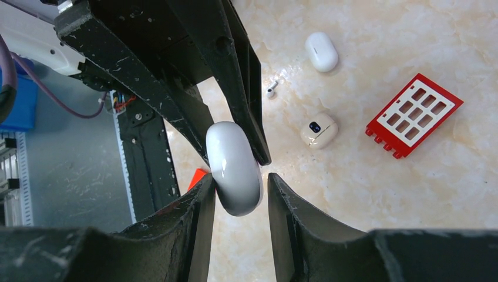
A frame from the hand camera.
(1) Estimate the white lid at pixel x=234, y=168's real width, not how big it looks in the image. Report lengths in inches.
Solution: It's about 0.9 in across.
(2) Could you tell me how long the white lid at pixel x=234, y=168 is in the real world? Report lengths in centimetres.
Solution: Probably 5.1 cm.
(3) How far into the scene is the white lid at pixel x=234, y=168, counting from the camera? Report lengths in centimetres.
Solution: The depth is 12.7 cm.
